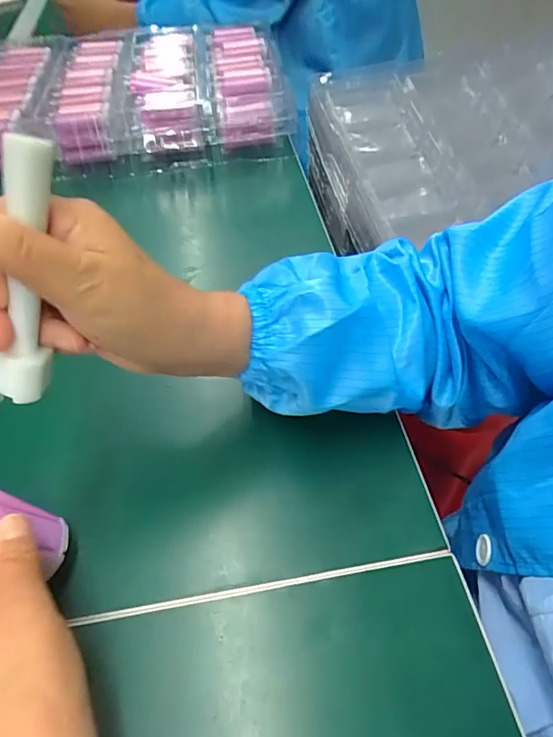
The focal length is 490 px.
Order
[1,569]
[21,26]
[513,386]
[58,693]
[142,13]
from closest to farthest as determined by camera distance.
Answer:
[58,693]
[1,569]
[513,386]
[142,13]
[21,26]

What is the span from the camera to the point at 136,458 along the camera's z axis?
1.277ft

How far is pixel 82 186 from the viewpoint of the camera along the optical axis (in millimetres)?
579

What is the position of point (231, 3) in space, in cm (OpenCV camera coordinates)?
(-6.9, -56.2, 76.0)

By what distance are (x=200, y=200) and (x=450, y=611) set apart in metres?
0.50

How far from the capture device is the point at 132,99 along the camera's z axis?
578 millimetres

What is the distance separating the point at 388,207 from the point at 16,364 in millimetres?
395

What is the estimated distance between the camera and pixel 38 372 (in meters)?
0.24

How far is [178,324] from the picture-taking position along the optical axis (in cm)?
25.7

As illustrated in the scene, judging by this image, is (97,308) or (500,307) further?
(500,307)

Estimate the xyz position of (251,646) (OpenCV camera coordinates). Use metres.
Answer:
(-0.014, 0.149, 0.264)

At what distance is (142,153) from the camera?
57.8cm

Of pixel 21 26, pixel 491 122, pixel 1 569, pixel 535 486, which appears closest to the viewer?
pixel 1 569

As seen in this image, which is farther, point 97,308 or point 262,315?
point 262,315

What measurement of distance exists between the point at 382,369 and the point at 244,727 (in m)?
0.20

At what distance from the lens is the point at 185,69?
67.6 cm

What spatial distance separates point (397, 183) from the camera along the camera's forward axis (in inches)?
20.76

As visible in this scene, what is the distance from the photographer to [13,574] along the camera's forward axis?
231mm

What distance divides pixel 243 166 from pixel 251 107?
0.07 meters

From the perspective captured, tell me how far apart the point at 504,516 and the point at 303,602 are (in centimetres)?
13.0

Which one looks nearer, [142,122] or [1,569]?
[1,569]

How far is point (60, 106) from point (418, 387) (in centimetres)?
55.9

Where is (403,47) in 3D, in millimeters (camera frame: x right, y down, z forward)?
(245, -621, 954)
